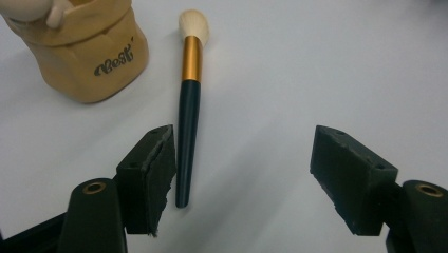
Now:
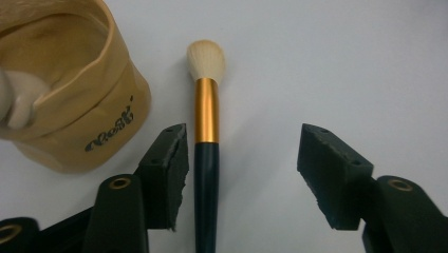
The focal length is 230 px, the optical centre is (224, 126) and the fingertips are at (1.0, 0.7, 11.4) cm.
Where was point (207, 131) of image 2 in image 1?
[192, 72]
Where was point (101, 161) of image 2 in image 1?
[106, 95]
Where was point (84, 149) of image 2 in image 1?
[93, 71]
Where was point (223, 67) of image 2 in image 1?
[207, 33]
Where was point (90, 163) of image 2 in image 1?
[97, 92]
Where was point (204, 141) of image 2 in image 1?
[189, 79]
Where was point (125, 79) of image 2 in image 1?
[128, 19]
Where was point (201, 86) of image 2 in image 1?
[188, 42]
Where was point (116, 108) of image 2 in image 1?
[120, 41]
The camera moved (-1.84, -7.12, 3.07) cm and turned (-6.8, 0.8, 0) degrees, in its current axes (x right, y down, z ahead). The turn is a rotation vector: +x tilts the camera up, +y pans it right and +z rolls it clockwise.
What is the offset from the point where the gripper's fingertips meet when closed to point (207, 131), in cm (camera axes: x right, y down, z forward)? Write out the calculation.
Same point in image 1: (192, 72)
Lens distortion: small
Corrected for the turn = (192, 72) rotated by (6.8, -0.8, 0) degrees = (187, 42)
Parallax in y = 42 - 131 = -89 px
Pixels from centre = 42 - 126 = -84 px
Depth = (focal length * move down - pixels from centre * move ahead) / parallax = (230 * (-7.12) - (-84) * 3.07) / (-89) = (-1637.6 - (-257.88)) / (-89) = -1379.72 / (-89) = 15.5 cm
Right of the camera = (x - centre x) * depth / focal length = (207 - 224) * 15.5 / 230 = -1.1 cm
Down from the camera = (y - centre y) * depth / focal length = (131 - 126) * 15.5 / 230 = 0.3 cm
Offset = (right, down, depth) - fingertips = (-1.1, 0.3, 15.5) - (1.0, 0.7, 11.4) = (-2.1, -0.4, 4.1) cm
Would closing now pinch that exact spot? no
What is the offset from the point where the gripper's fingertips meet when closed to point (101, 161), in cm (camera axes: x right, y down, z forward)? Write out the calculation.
Same point in image 1: (106, 95)
Lens distortion: small
Corrected for the turn = (106, 95) rotated by (6.8, -0.8, 0) degrees = (99, 66)
Parallax in y = 66 - 161 = -95 px
Pixels from centre = 66 - 126 = -60 px
Depth = (focal length * move down - pixels from centre * move ahead) / parallax = (230 * (-7.12) - (-60) * 3.07) / (-95) = (-1637.6 - (-184.2)) / (-95) = -1453.4 / (-95) = 15.3 cm
Right of the camera = (x - centre x) * depth / focal length = (101 - 224) * 15.3 / 230 = -8.2 cm
Down from the camera = (y - centre y) * depth / focal length = (161 - 126) * 15.3 / 230 = 2.3 cm
Offset = (right, down, depth) - fingertips = (-8.2, 2.3, 15.3) - (1.0, 0.7, 11.4) = (-9.2, 1.6, 3.9) cm
Would closing now pinch that exact spot? no
